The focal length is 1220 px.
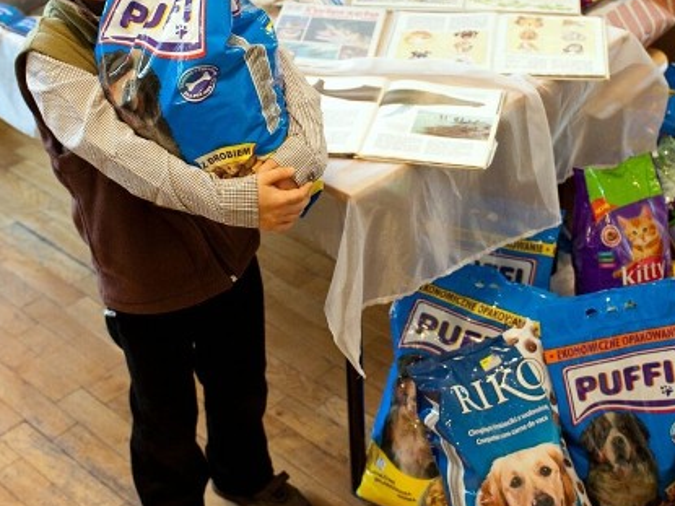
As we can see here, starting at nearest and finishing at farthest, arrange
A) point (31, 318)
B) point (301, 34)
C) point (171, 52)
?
point (171, 52) → point (301, 34) → point (31, 318)

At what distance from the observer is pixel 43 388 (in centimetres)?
254

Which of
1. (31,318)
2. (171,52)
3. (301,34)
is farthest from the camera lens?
(31,318)

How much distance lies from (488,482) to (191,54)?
84cm

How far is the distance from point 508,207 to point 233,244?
547 mm

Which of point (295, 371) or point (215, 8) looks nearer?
point (215, 8)

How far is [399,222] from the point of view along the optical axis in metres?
1.91

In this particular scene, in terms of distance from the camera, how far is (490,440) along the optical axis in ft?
6.27

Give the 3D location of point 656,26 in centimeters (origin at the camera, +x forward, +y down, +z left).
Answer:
(252, -48, -67)

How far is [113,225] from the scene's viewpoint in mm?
1698

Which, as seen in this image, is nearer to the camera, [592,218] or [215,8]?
[215,8]

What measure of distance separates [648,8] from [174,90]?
1.35 meters

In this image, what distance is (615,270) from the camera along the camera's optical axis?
2290 mm

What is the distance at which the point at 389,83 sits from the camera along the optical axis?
81.2 inches

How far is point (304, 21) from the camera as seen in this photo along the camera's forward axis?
2264 millimetres

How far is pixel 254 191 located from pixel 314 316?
1.12 metres

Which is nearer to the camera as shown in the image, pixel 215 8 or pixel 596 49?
pixel 215 8

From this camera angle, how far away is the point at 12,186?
3.21 meters

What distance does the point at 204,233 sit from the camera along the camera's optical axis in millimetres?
1734

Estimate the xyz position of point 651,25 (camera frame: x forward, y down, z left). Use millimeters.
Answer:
(2499, -475, -655)

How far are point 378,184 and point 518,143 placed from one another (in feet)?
1.08

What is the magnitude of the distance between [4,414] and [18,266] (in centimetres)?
52

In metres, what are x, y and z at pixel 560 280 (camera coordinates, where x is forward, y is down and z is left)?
(2.40, 0.05, -0.44)
